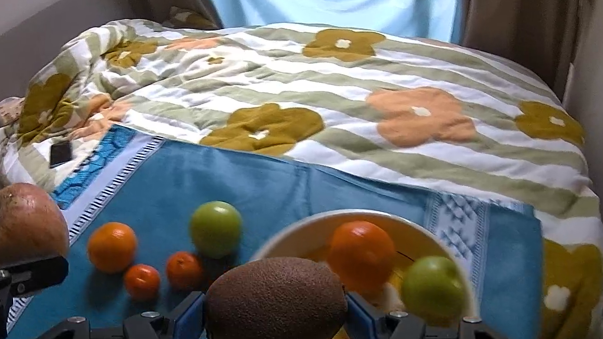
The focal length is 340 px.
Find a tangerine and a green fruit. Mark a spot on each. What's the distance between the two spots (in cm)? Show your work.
Tangerine: pixel (114, 243), depth ≈ 33.3 cm
Green fruit: pixel (215, 226), depth ≈ 32.5 cm
Difference in the image plane ≈ 11.4 cm
Depth difference = 33.3 - 32.5 = 0.8 cm
Total distance = √(difference in the image plane² + depth difference²) = √(11.4² + 0.8²) = 11.4 cm
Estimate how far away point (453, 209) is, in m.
0.344
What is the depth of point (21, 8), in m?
0.999
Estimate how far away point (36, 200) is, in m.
0.161
